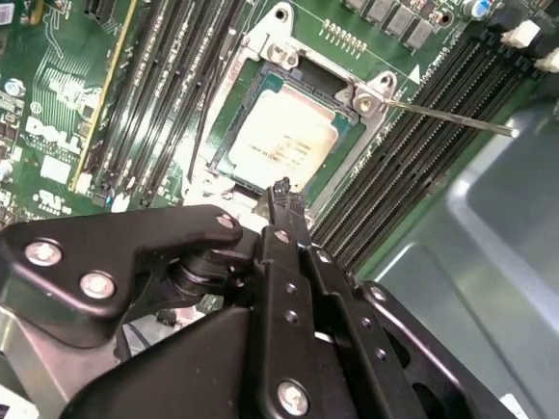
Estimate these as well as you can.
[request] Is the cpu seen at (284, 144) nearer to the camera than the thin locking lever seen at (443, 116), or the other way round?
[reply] the thin locking lever
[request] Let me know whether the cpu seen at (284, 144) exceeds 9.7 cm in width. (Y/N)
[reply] N
